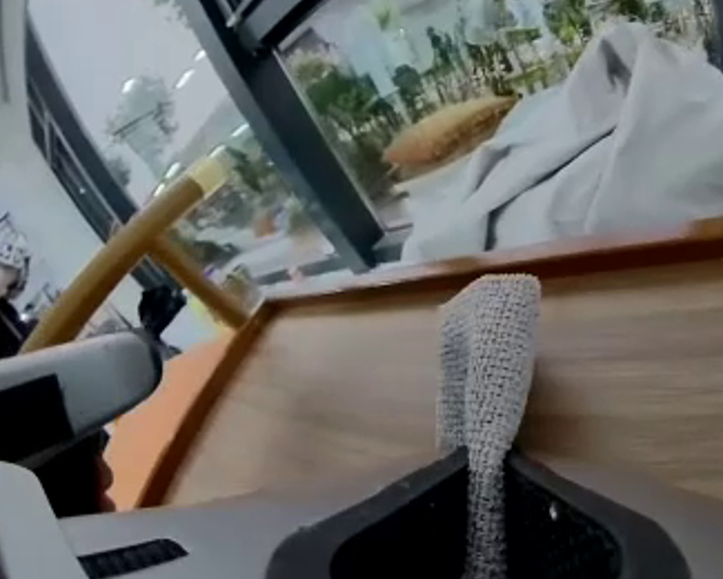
### Figure out whether the point at (601,70) or the cloth at pixel (490,388) is nearer the camera.
Measured from the camera, the closer of the cloth at pixel (490,388) and the point at (601,70) is the cloth at pixel (490,388).

### Is the point at (390,419) more than 0.21 m from where the picture was taken?
no

### Estimate depth: the point at (621,197). [metres]
The camera's distance to the point at (621,197) comes out to 0.223 m.

### Could you tell me how far apart the point at (390,419) and the cloth at pixel (490,388) really are? [metres]
The real-world distance between the point at (390,419) and the cloth at pixel (490,388) is approximately 0.063 m.

